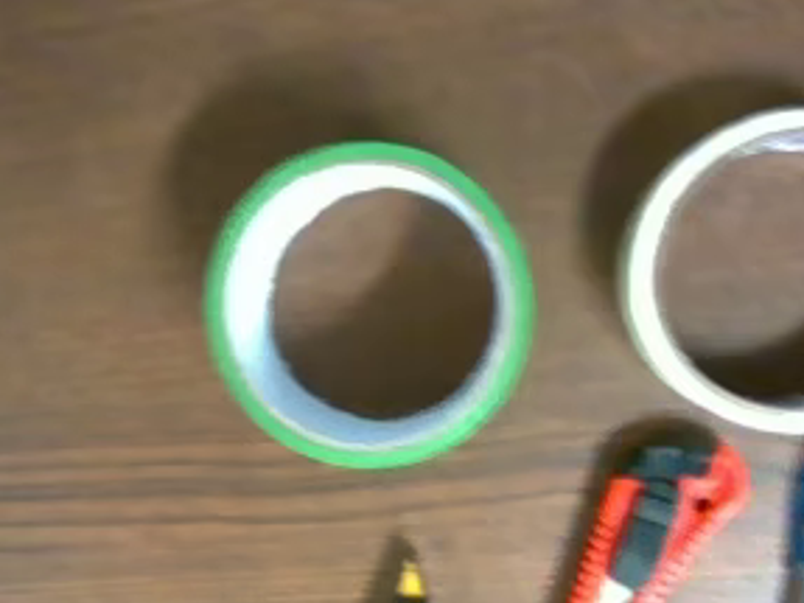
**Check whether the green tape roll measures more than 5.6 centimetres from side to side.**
yes

